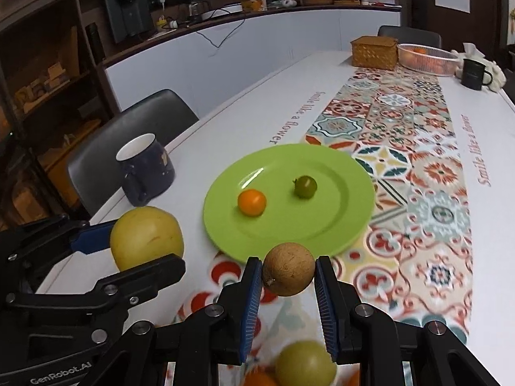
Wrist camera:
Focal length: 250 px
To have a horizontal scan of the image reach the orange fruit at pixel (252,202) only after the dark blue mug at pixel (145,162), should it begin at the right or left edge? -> Left.
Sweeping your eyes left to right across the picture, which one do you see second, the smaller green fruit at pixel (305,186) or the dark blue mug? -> The smaller green fruit.
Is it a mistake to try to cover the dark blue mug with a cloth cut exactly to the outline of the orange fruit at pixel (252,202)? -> Yes.
